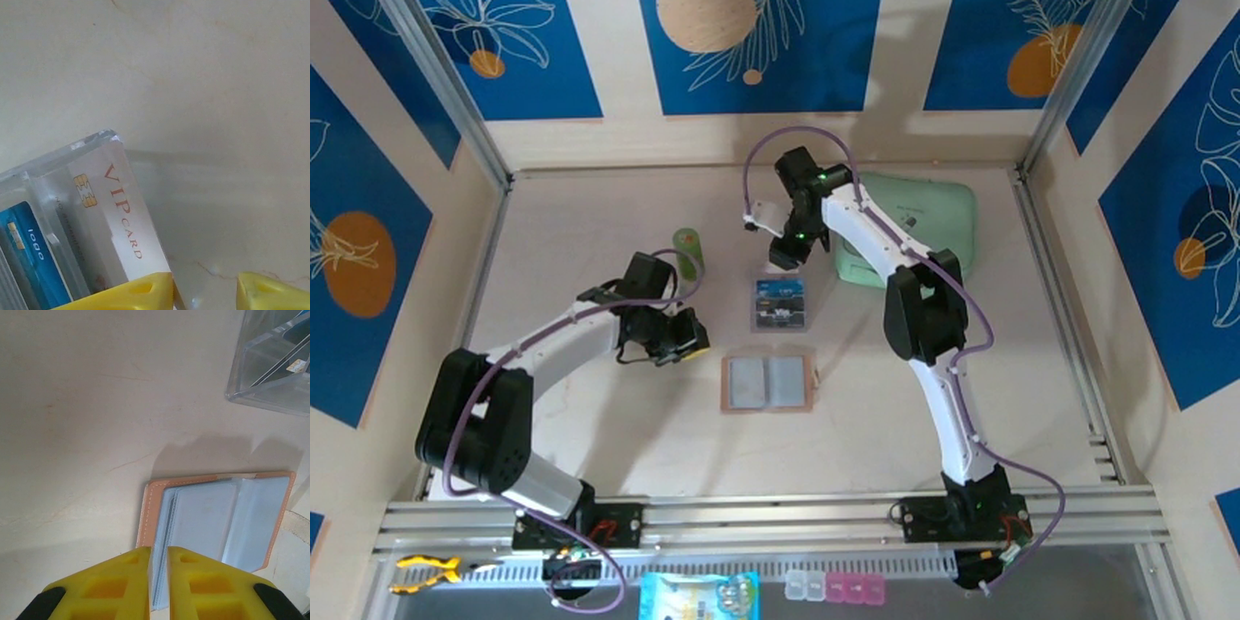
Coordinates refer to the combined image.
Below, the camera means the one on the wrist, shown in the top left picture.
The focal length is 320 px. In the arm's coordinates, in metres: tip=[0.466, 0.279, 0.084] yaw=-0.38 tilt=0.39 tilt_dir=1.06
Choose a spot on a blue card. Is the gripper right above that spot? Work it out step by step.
Blue card: pixel (27, 251)
Where the gripper would land: (198, 232)
Offset right in the picture ~ -0.064 m
Offset up in the picture ~ 0.004 m
Picture right, in the arm's axes = (cos(yaw), sin(yaw)) = (cos(-0.38), sin(-0.38)) = (0.929, -0.371)
Picture up, in the arm's axes = (-sin(yaw), cos(yaw)) = (0.371, 0.929)
Move = offset right * picture right + offset up * picture up = -0.064 * (0.929, -0.371) + 0.004 * (0.371, 0.929) = (-0.058, 0.027) m
Target = tip + move = (0.466, 0.279) + (-0.058, 0.027) = (0.408, 0.306) m
Length of the move = sqrt((-0.058)**2 + 0.027**2) = 0.064 m
Lined up (within 0.02 m)? 0.064 >= 0.02, so no
